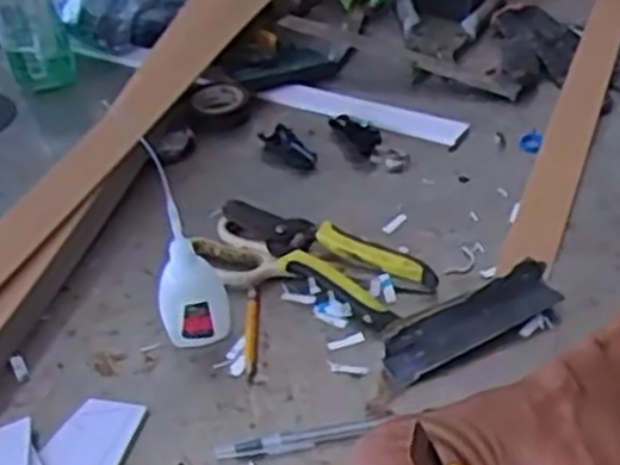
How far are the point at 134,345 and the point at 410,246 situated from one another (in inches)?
8.53

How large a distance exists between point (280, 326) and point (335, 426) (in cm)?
10.4

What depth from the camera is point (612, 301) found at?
64.2 centimetres

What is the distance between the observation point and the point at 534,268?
0.628 meters

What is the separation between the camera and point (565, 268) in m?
0.658

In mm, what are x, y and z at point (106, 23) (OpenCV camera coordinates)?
(-197, -203, 921)

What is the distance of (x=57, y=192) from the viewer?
0.701 m

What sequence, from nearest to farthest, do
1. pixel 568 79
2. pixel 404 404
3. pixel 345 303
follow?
pixel 404 404
pixel 345 303
pixel 568 79

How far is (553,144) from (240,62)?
12.07 inches

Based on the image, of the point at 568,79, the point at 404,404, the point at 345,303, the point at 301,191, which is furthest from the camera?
the point at 568,79

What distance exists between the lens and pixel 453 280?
0.658 meters

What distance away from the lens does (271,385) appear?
59.9 centimetres

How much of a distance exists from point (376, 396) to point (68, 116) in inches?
19.01

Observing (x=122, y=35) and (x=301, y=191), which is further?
(x=122, y=35)

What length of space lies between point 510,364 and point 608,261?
123 millimetres

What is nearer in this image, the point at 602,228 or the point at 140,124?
the point at 602,228

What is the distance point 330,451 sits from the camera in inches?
21.73

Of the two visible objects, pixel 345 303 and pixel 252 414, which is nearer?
pixel 252 414

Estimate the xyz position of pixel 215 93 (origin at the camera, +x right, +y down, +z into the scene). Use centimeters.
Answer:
(-8.7, -12.7, 86.1)

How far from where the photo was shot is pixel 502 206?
0.725m

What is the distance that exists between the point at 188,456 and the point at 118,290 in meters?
0.172

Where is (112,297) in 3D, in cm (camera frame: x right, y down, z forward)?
(-14.4, 4.8, 68.2)

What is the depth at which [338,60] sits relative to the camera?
923 mm
